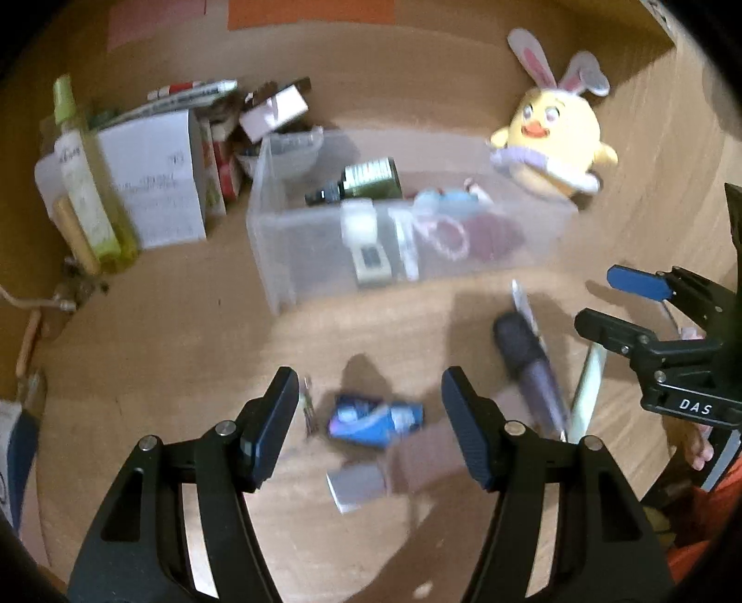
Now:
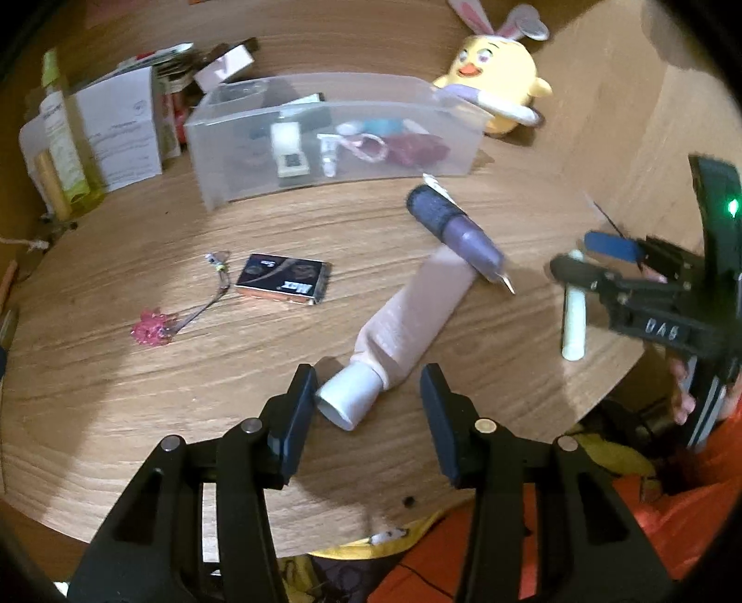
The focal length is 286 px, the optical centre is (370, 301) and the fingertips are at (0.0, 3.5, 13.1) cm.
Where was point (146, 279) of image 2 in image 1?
[206, 398]
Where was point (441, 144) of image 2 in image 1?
[519, 230]
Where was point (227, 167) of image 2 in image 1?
[294, 261]
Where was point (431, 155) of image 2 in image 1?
[509, 243]
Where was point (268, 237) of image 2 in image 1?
[350, 362]
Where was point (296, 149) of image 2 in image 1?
[374, 242]
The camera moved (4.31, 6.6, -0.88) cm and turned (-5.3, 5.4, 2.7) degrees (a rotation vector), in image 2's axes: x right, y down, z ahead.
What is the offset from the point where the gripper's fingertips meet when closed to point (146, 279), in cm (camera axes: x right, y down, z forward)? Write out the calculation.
In image 1: (206, 398)
Lens distortion: too large to triangulate
Depth ≈ 15.2 cm
Right of the camera ≈ -15.5 cm
Down from the camera ≈ -1.5 cm
From the fingertips = (right, down, depth) - fingertips = (-15.5, -1.5, 15.2) - (0.0, 3.5, 13.1) = (-15.5, -5.0, 2.1) cm
Would closing now pinch that exact spot? no
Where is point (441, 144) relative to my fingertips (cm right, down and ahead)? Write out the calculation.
In image 1: (519, 230)
Lens distortion: too large to triangulate
Depth ≈ 22.5 cm
Right of the camera ≈ 6.5 cm
Down from the camera ≈ -14.2 cm
From the fingertips = (right, down, depth) - fingertips = (6.5, -14.2, 22.5) - (0.0, 3.5, 13.1) = (6.5, -17.7, 9.4) cm
Would closing now pinch that exact spot? no
